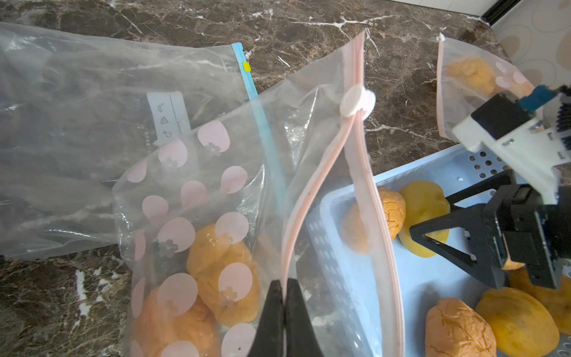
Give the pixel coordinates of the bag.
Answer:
[197, 216]

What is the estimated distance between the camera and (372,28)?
1.374 feet

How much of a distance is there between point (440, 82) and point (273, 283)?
1.484 feet

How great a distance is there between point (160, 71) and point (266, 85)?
145mm

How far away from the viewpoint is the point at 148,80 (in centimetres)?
26.2

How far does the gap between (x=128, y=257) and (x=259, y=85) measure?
25.8cm

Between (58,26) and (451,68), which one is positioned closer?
(58,26)

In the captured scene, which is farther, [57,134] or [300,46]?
[300,46]

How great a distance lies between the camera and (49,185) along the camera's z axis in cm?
20.3

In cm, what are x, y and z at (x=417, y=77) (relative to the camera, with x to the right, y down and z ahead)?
(27.2, -18.9, 40.5)

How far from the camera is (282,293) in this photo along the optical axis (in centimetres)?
8.5

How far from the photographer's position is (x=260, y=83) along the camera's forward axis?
0.31 meters

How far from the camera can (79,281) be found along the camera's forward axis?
188 mm

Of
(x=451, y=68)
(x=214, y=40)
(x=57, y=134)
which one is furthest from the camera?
(x=451, y=68)

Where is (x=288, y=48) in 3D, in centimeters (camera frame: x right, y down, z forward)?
(0.8, -20.7, 34.3)

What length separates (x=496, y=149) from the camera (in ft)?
0.59

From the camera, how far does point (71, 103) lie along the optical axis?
232 mm

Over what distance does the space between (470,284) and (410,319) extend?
114mm
